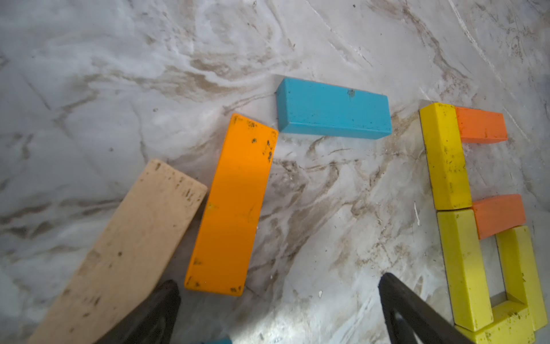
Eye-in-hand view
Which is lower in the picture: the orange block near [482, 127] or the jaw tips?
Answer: the jaw tips
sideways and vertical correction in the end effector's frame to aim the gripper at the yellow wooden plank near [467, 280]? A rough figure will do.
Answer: 16 cm right, 5 cm down
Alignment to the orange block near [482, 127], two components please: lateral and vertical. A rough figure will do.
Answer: 21 cm right, 4 cm up
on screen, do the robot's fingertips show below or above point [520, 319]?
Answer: above
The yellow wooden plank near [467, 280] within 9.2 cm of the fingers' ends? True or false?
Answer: false
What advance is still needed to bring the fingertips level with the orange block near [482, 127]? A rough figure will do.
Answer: 13 cm
